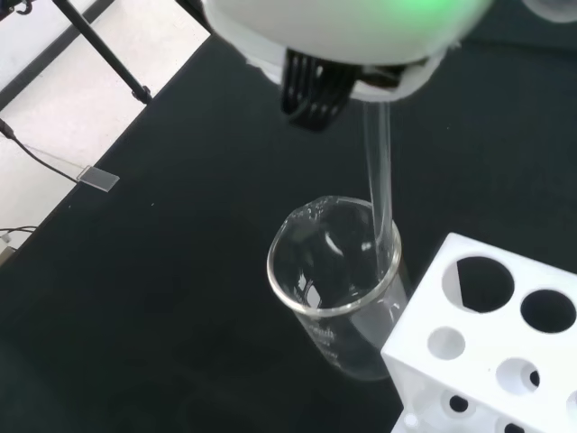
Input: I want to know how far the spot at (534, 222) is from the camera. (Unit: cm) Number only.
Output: 35.6
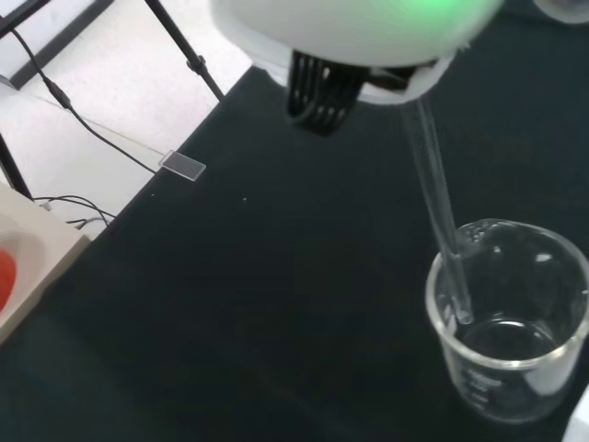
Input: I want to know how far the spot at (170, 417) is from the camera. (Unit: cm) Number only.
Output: 35.9
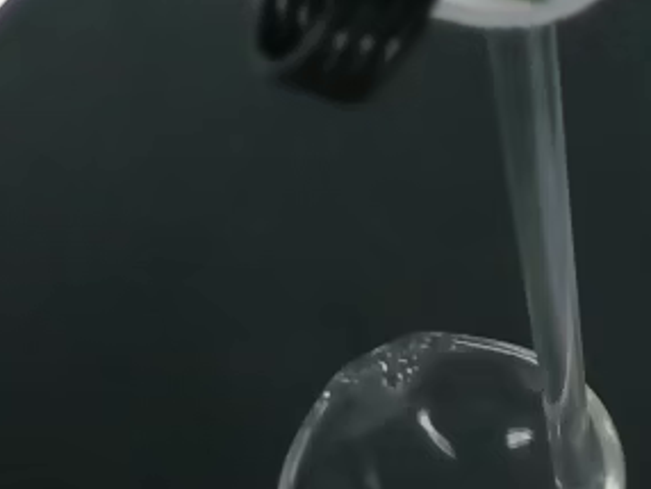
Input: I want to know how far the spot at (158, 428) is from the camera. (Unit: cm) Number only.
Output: 41.7
